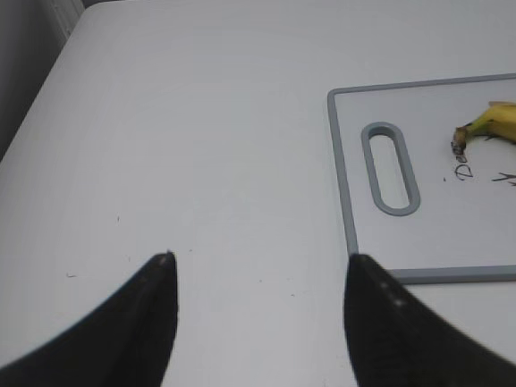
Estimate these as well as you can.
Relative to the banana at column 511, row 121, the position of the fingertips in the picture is lower.
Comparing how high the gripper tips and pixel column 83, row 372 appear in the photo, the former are higher.
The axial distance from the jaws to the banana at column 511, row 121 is 0.29 m.
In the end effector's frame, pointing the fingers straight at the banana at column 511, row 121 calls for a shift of 0.23 m to the right and 0.03 m down.
